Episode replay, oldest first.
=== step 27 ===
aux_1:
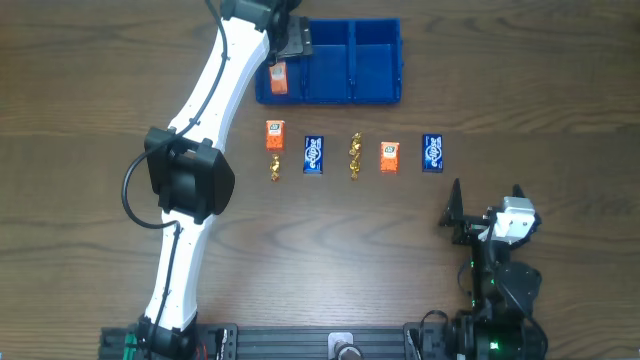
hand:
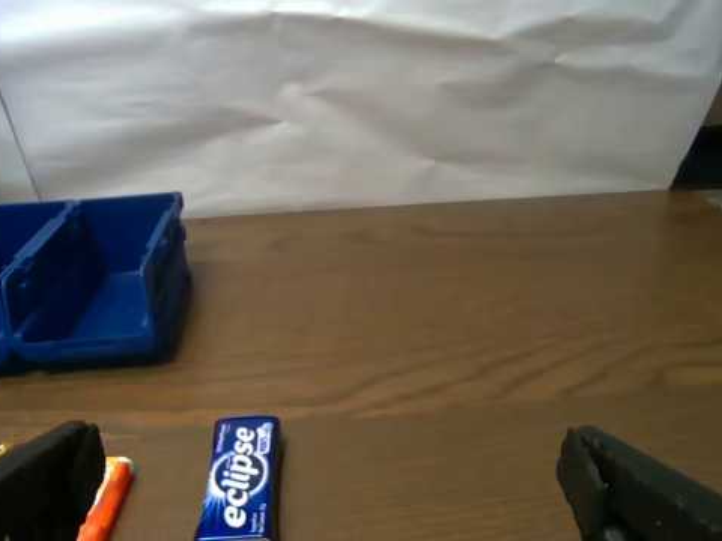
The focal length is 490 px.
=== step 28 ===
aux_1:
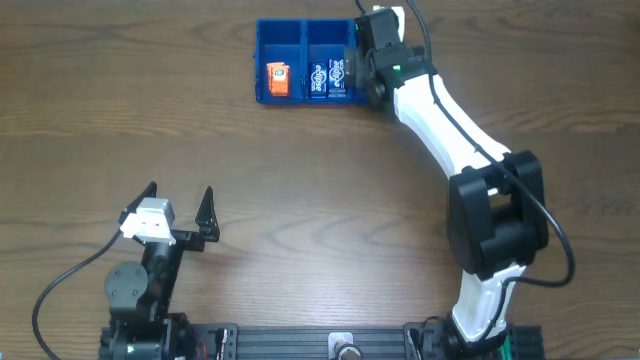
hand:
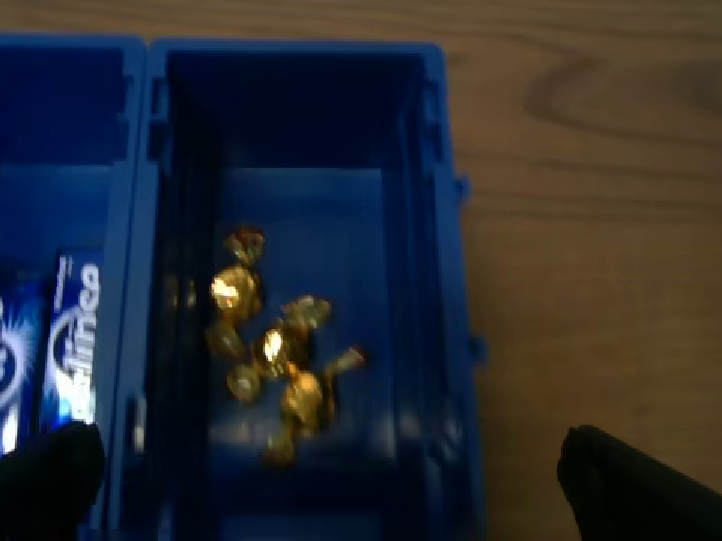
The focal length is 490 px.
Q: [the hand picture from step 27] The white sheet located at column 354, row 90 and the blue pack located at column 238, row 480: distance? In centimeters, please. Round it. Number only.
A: 42
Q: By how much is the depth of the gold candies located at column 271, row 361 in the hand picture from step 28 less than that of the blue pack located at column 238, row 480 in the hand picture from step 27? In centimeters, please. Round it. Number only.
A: 5
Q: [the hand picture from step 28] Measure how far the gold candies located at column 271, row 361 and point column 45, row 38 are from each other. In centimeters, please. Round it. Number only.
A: 14
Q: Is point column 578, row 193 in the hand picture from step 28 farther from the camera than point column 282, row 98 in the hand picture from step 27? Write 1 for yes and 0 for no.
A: 0
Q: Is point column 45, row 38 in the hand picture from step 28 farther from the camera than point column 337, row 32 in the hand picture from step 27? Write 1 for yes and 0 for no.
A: 0
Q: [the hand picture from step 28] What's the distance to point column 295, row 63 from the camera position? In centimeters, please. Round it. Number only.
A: 17
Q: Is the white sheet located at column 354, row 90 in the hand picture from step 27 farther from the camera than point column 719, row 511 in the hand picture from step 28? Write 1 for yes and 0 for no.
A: 1
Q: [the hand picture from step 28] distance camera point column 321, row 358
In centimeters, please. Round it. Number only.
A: 21
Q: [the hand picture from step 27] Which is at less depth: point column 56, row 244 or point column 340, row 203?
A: point column 56, row 244
